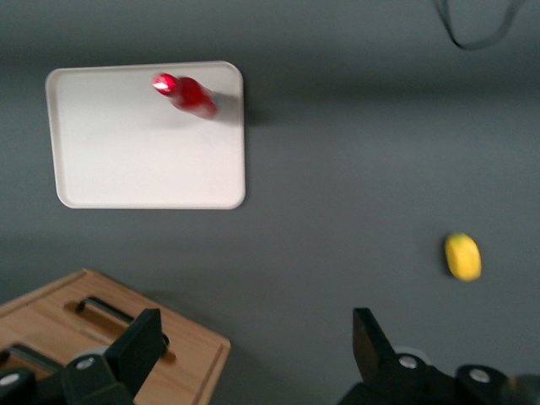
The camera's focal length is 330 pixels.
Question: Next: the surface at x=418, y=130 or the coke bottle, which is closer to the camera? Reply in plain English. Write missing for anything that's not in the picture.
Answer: Out of the surface at x=418, y=130 and the coke bottle, closest to the camera is the coke bottle.

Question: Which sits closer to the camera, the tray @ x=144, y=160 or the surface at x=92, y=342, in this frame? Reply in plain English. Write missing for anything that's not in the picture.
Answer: Of the tray @ x=144, y=160 and the surface at x=92, y=342, the one in front from the camera's view is the surface at x=92, y=342.

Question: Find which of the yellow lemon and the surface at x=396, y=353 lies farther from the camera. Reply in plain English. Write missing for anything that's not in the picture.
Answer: Of the two, the yellow lemon and the surface at x=396, y=353, the farther is the yellow lemon.

